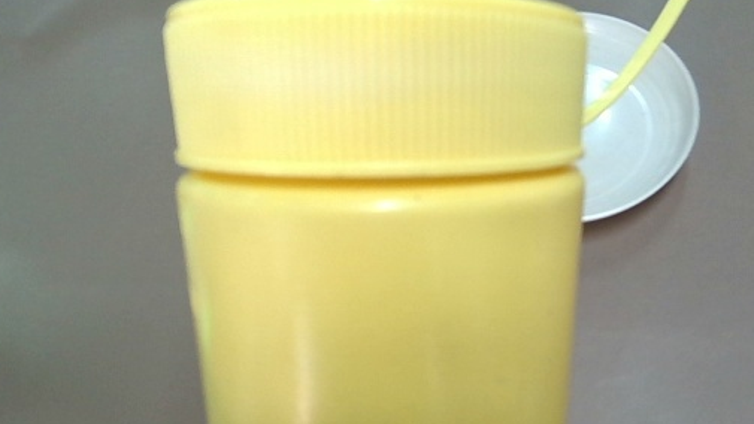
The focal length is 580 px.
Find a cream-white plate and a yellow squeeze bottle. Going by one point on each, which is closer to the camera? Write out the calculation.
Cream-white plate: pixel (639, 142), depth: about 43.5 cm
Yellow squeeze bottle: pixel (377, 105), depth: about 6.5 cm
Comparison: 6.5 < 43.5
Closer: yellow squeeze bottle
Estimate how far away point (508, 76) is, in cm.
6.9
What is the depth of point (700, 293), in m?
0.387
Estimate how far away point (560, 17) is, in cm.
7.1
